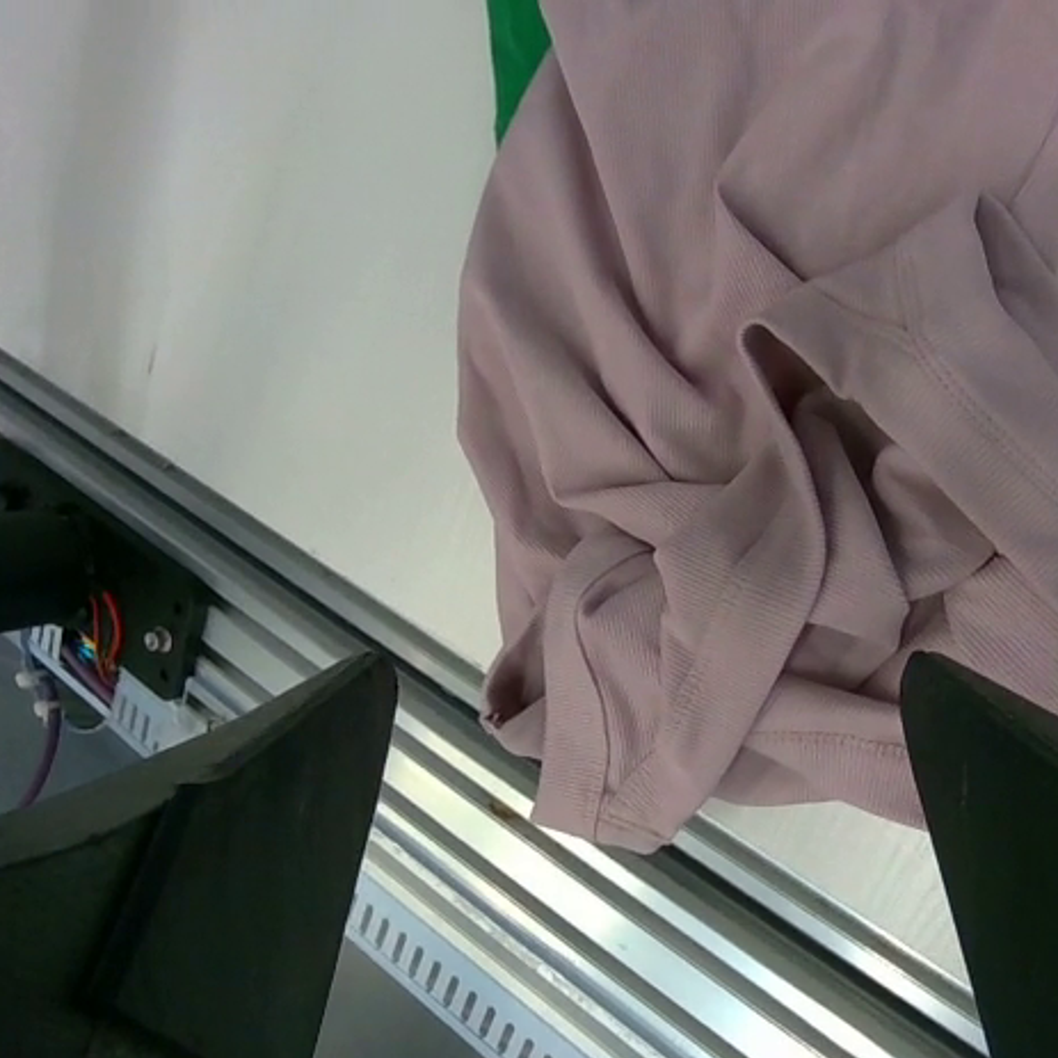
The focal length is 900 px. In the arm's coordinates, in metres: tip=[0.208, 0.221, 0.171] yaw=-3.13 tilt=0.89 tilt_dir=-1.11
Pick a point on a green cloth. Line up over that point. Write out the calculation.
Green cloth: at (513, 35)
Going straight down, the gripper lands at: (850, 590)
Error right in the image ≈ -0.126 m
Error up in the image ≈ 0.187 m
Image right, in the arm's axes = (cos(yaw), sin(yaw)) = (cos(-3.13), sin(-3.13)) = (-1.000, -0.012)
Image up, in the arm's axes = (-sin(yaw), cos(yaw)) = (0.012, -1.000)
Move = error right × image right + error up × image up = -0.126 × (-1.000, -0.012) + 0.187 × (0.012, -1.000) = (0.128, -0.185) m
Target = tip + move = (0.208, 0.221) + (0.128, -0.185) = (0.336, 0.036) m
Length of the move = √(0.128² + (-0.185)²) = 0.225 m
Lined up before the move (within 0.02 m)? 0.225 ≥ 0.02, so no
